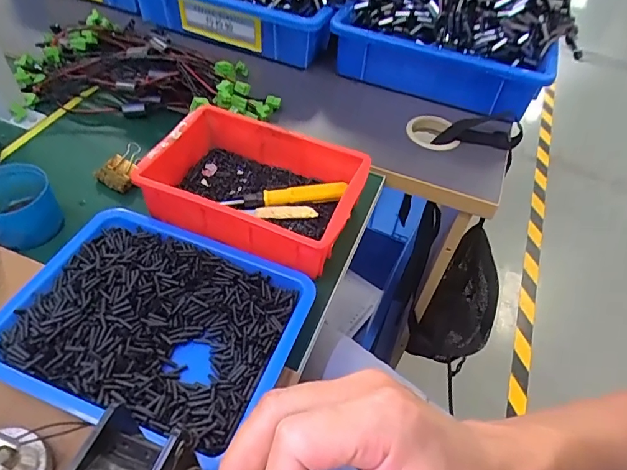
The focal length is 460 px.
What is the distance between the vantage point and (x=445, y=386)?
2.597ft

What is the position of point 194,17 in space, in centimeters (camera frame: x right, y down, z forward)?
(-16.9, -30.9, 65.3)

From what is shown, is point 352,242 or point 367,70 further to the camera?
point 367,70

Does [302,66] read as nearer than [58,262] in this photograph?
No

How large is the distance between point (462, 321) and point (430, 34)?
44.5 cm

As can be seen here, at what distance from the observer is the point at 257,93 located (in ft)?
2.452

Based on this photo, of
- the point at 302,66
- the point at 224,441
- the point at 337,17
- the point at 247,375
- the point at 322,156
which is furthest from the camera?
the point at 302,66

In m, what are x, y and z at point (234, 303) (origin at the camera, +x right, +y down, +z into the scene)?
(-0.066, 0.057, 0.388)

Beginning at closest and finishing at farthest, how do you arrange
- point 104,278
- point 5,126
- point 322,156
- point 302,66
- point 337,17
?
point 104,278 < point 322,156 < point 5,126 < point 337,17 < point 302,66

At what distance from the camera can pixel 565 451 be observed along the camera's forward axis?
25.4 centimetres

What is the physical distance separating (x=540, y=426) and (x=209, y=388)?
223mm

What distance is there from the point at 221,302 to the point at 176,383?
75 millimetres

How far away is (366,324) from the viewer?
1.126m

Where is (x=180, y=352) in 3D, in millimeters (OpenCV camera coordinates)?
(-105, 93, 363)

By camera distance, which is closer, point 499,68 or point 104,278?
point 104,278

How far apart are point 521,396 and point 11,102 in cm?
124.9

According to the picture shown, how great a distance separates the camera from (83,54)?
605mm

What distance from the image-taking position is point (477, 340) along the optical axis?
74.4 cm

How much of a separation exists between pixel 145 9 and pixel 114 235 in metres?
0.423

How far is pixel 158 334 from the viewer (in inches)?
14.26

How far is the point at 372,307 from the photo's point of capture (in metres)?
1.156

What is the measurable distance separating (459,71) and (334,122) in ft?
0.677

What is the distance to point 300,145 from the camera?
18.60 inches
